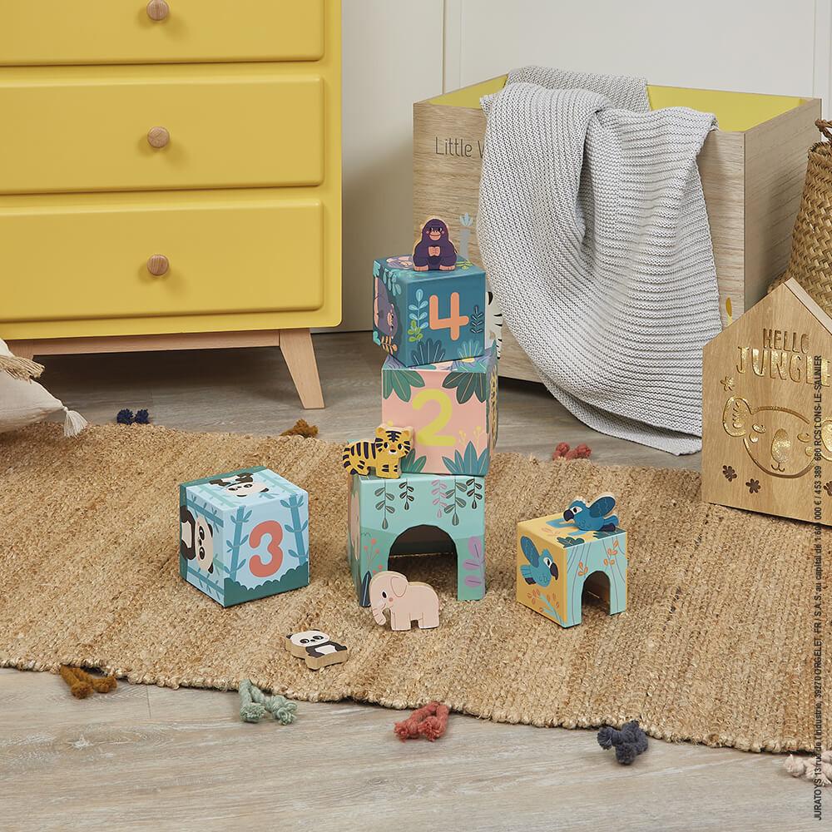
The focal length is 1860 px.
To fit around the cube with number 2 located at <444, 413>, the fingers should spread 0.1 meters.
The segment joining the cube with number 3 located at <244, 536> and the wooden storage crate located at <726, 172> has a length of 0.8 meters.
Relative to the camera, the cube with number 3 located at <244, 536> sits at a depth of 1.8 meters.
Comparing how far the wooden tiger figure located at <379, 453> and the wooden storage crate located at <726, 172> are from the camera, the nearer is the wooden tiger figure.
